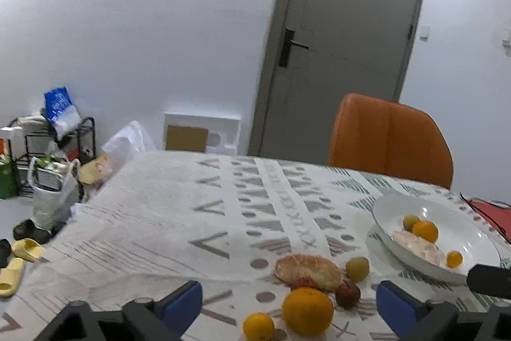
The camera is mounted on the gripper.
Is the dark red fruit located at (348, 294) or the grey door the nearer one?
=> The dark red fruit
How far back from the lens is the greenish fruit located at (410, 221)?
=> 42.7 cm
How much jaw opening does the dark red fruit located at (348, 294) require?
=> 2.5 cm
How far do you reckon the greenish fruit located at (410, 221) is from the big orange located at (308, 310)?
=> 26.3 cm
